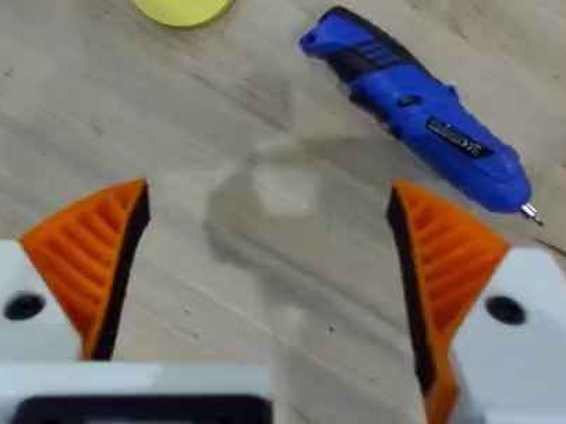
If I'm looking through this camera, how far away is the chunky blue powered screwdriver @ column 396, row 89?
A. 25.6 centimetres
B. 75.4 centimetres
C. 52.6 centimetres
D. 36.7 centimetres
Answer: D
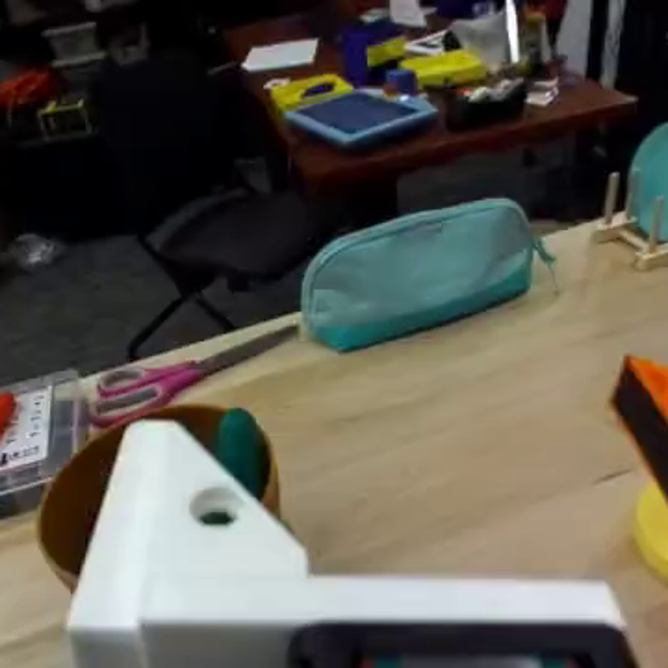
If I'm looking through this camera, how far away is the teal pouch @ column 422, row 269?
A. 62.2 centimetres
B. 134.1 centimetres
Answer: A
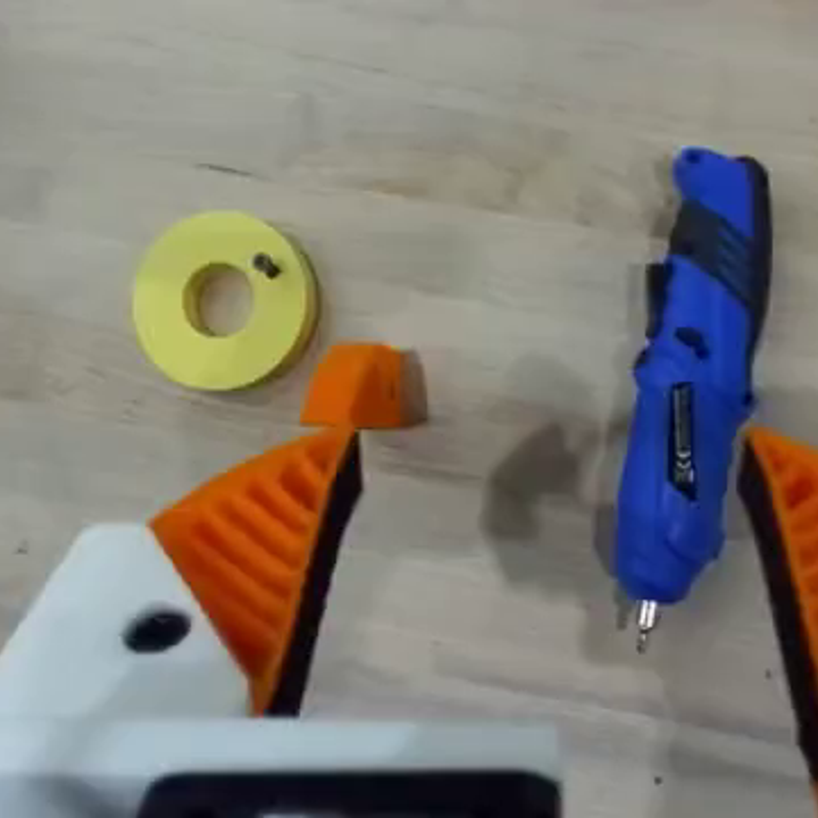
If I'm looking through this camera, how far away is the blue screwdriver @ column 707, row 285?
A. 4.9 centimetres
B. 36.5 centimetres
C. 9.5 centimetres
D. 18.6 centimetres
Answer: B
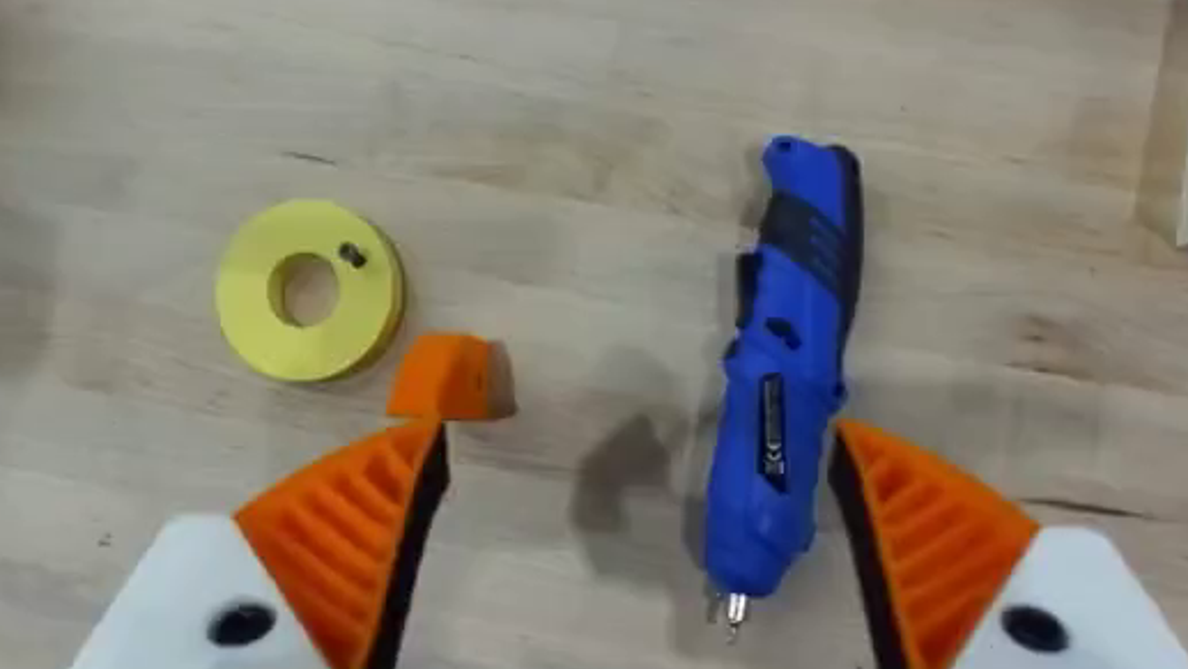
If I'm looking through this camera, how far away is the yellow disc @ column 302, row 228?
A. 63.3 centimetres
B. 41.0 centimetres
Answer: B
